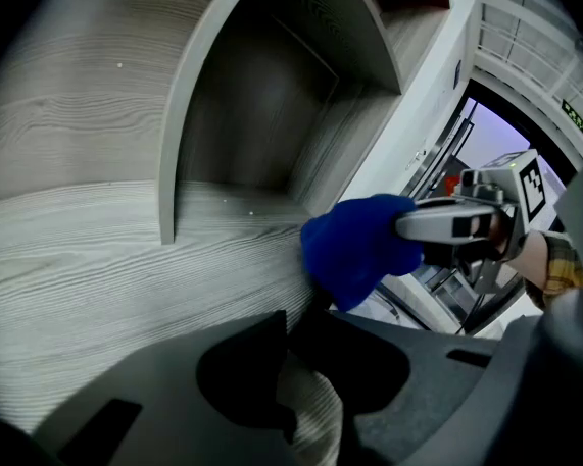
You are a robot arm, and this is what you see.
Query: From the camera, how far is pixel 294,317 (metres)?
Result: 0.124 metres from the camera.
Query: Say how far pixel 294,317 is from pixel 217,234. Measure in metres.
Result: ~0.113 metres
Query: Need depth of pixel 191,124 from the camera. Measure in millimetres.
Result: Approximately 162 millimetres.
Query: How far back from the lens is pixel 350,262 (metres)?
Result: 0.140 metres or so.
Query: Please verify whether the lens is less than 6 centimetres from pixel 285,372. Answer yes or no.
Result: no
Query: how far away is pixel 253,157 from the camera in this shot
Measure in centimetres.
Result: I'd say 25.9 centimetres.
